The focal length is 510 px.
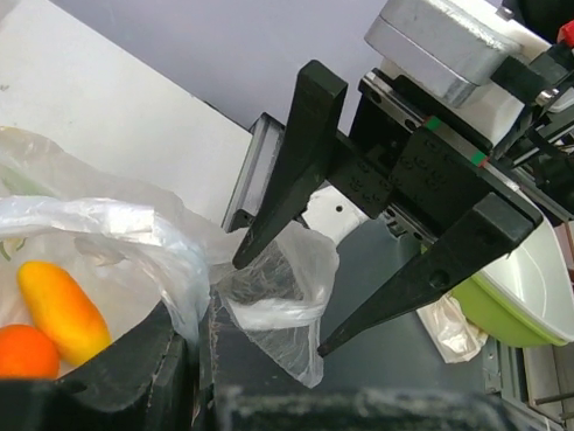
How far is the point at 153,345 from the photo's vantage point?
0.090 m

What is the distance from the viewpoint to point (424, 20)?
6.74 inches

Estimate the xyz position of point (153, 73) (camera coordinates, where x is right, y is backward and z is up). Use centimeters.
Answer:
(-19.8, -73.2, 21.0)

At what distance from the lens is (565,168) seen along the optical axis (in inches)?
54.70

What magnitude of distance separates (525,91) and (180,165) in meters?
0.543

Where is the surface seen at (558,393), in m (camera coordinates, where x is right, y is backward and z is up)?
(1.222, -2.444, -0.811)

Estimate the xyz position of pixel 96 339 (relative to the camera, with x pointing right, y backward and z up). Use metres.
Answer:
(-0.169, -0.424, -0.109)

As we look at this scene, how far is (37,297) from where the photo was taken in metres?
0.420

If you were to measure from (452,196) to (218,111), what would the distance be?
65.5 cm

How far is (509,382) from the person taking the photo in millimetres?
879

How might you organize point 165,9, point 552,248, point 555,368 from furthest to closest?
point 555,368 > point 552,248 > point 165,9

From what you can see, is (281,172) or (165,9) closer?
(281,172)

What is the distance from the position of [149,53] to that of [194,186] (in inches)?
9.94

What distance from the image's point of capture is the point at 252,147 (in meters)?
0.783

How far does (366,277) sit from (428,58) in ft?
2.113

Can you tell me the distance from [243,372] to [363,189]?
0.202 meters

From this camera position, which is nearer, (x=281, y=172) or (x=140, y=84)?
(x=281, y=172)

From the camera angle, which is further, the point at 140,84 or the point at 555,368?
the point at 555,368

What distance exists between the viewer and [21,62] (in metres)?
0.598

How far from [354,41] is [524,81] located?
1.898 ft

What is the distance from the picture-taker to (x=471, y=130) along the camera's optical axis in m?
0.216

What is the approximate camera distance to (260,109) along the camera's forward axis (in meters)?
0.827

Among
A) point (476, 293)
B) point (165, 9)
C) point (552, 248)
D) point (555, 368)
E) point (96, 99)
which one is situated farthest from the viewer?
point (555, 368)
